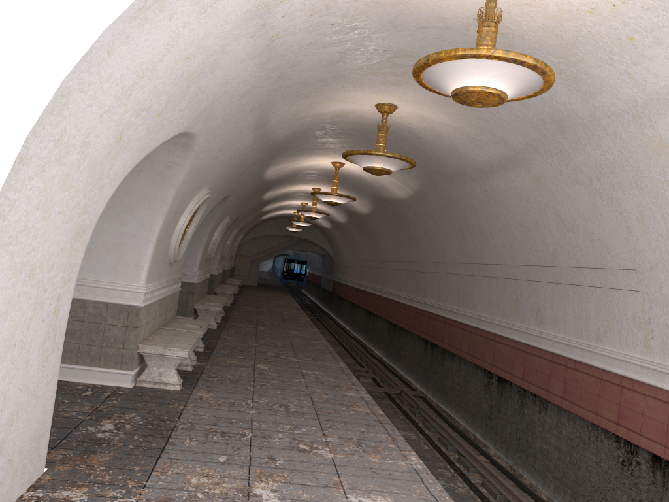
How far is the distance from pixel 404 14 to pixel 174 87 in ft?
6.83

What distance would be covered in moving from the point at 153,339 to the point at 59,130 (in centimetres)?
494

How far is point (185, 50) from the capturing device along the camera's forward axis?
12.3ft

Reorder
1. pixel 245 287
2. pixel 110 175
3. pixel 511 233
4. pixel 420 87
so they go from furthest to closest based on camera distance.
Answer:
1. pixel 245 287
2. pixel 511 233
3. pixel 420 87
4. pixel 110 175

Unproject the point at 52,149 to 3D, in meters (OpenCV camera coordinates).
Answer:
(-1.47, -0.53, 3.03)

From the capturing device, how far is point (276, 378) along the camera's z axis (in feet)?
28.2

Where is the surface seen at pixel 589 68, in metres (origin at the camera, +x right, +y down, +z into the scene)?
(2.23, -1.59, 5.06)

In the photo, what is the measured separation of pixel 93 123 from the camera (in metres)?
3.34

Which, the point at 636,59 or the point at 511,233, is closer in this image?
the point at 636,59

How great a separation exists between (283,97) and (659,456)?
18.4 feet

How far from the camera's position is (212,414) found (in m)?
6.24

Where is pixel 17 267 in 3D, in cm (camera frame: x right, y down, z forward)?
(-172, 9, 315)

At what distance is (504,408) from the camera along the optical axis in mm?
9699

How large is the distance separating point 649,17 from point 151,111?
11.8 feet

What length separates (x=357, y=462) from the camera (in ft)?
17.5

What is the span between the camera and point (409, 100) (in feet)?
24.5

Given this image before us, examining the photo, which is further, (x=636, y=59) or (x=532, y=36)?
(x=532, y=36)

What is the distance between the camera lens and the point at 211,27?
3.73m

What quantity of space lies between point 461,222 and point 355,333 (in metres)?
13.9

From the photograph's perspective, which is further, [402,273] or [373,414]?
[402,273]

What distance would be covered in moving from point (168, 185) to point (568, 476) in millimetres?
6279

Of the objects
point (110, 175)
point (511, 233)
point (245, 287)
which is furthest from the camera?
point (245, 287)

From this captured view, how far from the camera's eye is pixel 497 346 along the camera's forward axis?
33.1 feet
